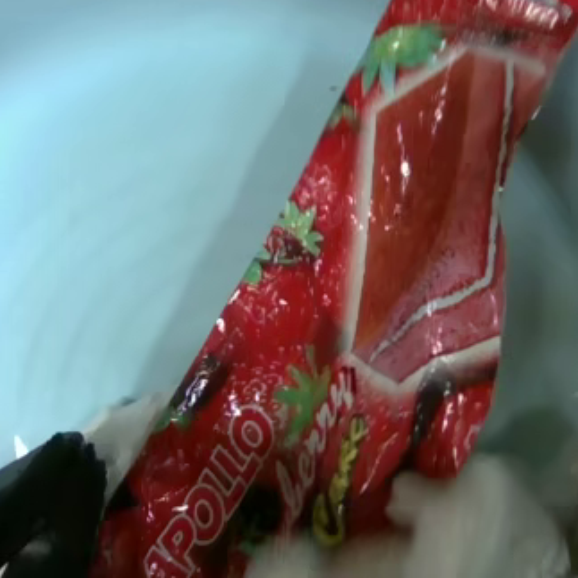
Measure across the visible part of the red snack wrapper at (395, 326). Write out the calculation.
Actual size ≈ 4.0 cm
Edge pixels: (260, 252), (491, 379)
Size in pixels = √((491 − 260)² + (379 − 252)²) = 264 px
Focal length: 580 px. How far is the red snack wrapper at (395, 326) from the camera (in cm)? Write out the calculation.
Depth = focal length × actual size ÷ size in pixels = 580 × 4.0 ÷ 264 = 8.8 cm
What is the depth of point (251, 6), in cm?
11.5
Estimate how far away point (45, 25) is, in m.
0.110
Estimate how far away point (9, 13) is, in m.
0.107
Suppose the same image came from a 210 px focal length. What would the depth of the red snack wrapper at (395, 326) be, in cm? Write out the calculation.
Depth = focal length × actual size ÷ size in pixels = 210 × 4.0 ÷ 264 = 3.2 cm
